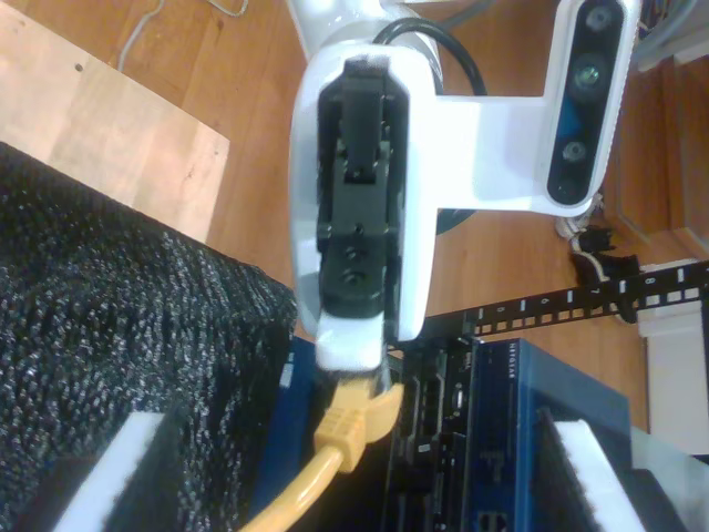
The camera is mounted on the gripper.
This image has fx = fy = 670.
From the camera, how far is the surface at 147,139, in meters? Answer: approximately 0.708m
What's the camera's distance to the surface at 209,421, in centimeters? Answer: approximately 60.1cm
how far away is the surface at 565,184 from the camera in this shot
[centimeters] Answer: approximately 27.8cm
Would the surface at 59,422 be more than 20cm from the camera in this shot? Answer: yes
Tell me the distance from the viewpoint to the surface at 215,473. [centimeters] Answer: approximately 60.0cm
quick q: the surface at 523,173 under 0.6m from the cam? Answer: yes
